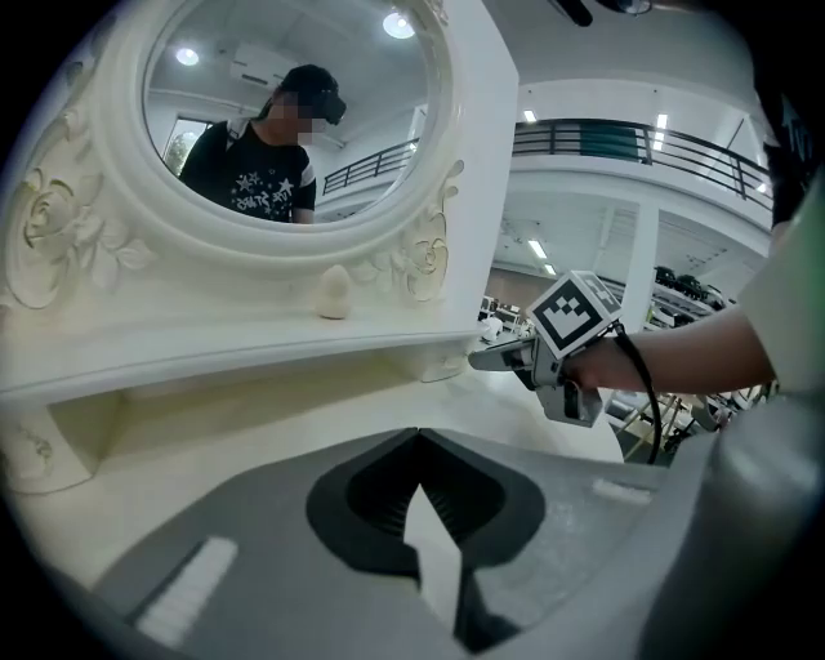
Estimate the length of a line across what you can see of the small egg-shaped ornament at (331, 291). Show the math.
Physical size ≈ 3.5 cm
Opposite edges: (318, 290), (350, 293)
Size in the image = sqrt((350 - 318)^2 + (293 - 290)^2) = 32 px
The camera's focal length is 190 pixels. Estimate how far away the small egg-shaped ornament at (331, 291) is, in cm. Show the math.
Distance = focal length * physical size / size in the image = 190 * 3.5 / 32 = 20.8 cm
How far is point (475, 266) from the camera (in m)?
0.545
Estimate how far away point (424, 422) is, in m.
0.216
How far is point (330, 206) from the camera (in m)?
3.851
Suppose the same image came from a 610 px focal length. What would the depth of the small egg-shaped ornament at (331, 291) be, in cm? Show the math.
Distance = focal length * physical size / size in the image = 610 * 3.5 / 32 = 66.7 cm
